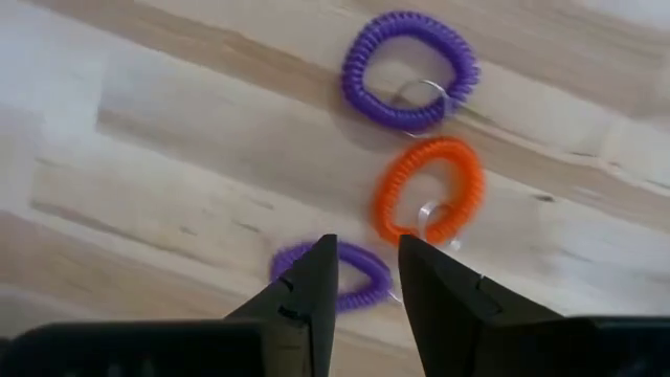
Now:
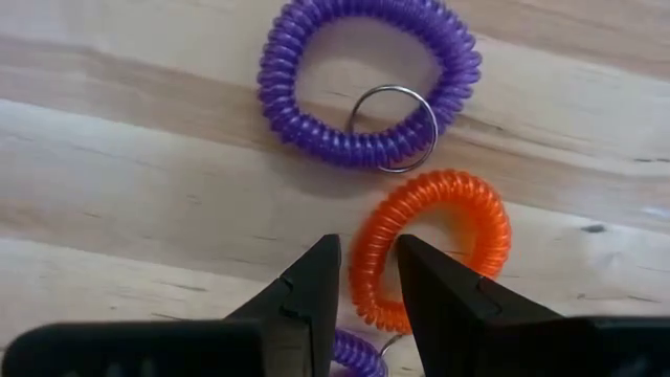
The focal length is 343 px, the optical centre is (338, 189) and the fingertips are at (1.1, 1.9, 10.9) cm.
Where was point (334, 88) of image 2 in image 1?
[387, 78]
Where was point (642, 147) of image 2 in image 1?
[578, 145]
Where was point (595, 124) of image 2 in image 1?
[547, 124]
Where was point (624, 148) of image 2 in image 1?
[566, 143]
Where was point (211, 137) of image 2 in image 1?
[302, 99]
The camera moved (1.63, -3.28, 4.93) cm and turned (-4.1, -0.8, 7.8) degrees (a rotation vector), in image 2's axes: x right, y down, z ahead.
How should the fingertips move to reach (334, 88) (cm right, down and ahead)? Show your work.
Same point in image 1: (387, 78)
Lens distortion: small
Without the rotation = (387, 78) rotated by (4.1, 0.8, -7.8) degrees = (376, 44)
Disparity in y = 44 - 88 = -44 px
Pixels from centre = 44 - 189 = -145 px
Depth = (focal length * move down - pixels from centre * move ahead) / disparity = (343 * (-3.28) - (-145) * 4.93) / (-44) = (-1125.04 - (-714.85)) / (-44) = -410.19 / (-44) = 9.3 cm
Right of the camera = (x - centre x) * depth / focal length = (334 - 338) * 9.3 / 343 = -0.1 cm
Down from the camera = (y - centre y) * depth / focal length = (88 - 189) * 9.3 / 343 = -2.7 cm
Offset = (right, down, depth) - fingertips = (-0.1, -2.7, 9.3) - (1.1, 1.9, 10.9) = (-1.2, -4.6, -1.6) cm
Would the fingertips close on that exact spot? no
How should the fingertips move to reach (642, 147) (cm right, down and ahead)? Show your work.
Same point in image 1: (578, 145)
Lens distortion: small
Without the rotation = (578, 145) rotated by (4.1, 0.8, -7.8) degrees = (579, 86)
Disparity in x = 579 - 642 = -63 px
Pixels from centre = 579 - 338 = 241 px
Depth = (focal length * move right - pixels from centre * move ahead) / disparity = (343 * 1.63 - 241 * 4.93) / (-63) = (559.09 - 1188.13) / (-63) = -629.04 / (-63) = 10.0 cm
Right of the camera ≈ 9.0 cm
Down from the camera ≈ -1.3 cm
Offset = (right, down, depth) - fingertips = (9.0, -1.3, 10.0) - (1.1, 1.9, 10.9) = (7.9, -3.2, -0.9) cm
Would the fingertips close on that exact spot? no
